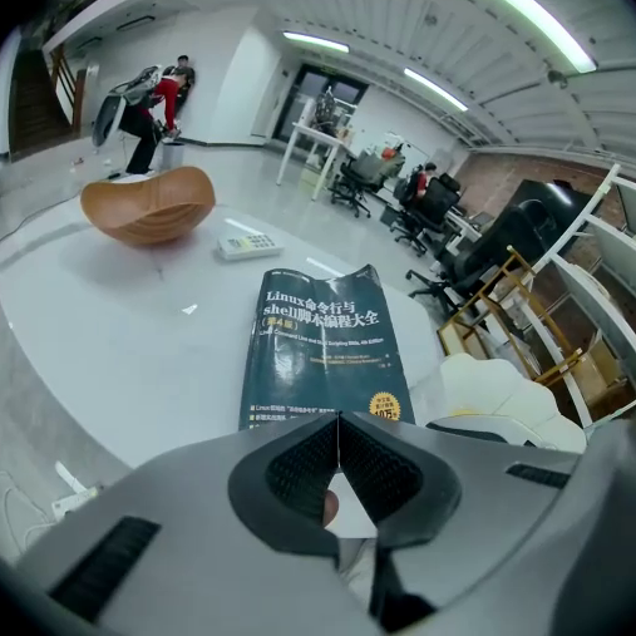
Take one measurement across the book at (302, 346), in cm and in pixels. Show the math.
Physical size ≈ 17.0 cm
Edges: (248, 349), (397, 342)
Size in pixels = √((397 − 248)² + (349 − 342)²) = 149 px
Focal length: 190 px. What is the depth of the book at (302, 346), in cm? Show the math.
Distance from the camera = focal length × physical size ÷ size in pixels = 190 × 17.0 ÷ 149 = 21.7 cm
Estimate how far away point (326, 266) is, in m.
0.413
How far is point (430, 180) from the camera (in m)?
2.223
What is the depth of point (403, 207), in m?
3.092
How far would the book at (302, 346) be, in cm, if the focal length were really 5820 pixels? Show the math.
Distance from the camera = focal length × physical size ÷ size in pixels = 5820 × 17.0 ÷ 149 = 664.0 cm
